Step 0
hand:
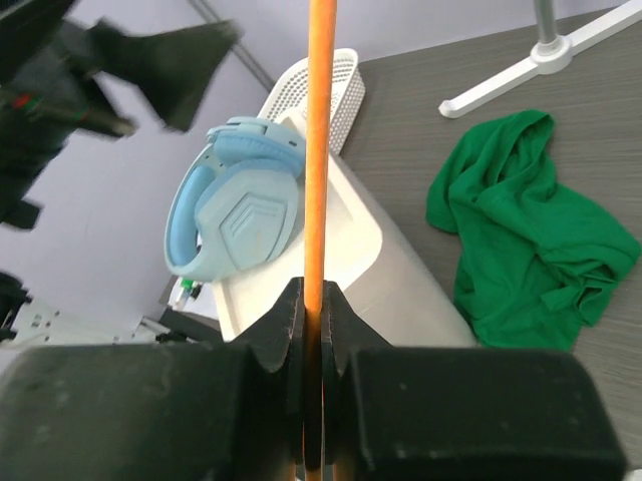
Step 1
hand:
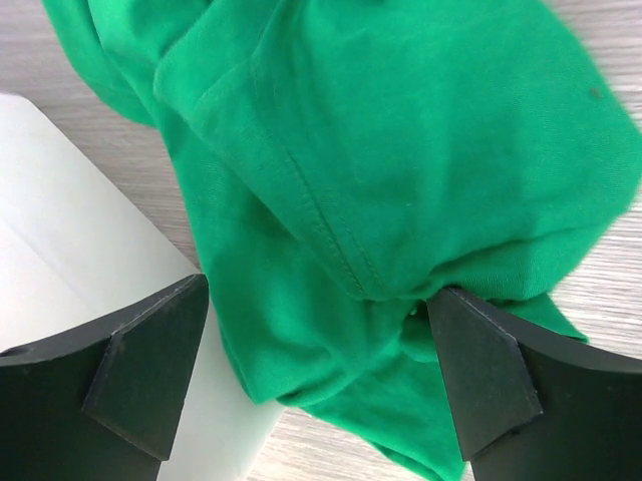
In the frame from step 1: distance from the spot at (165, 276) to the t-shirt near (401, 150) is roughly 6 inches
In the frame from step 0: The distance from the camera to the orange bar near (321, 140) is 4 inches.
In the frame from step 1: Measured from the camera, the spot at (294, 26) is 5 inches away.
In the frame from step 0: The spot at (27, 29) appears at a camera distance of 6 inches.
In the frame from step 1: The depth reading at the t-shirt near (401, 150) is 5 inches.
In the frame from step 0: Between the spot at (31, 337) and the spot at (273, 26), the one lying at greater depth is the spot at (273, 26).
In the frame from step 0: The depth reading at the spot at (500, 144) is 23 inches.
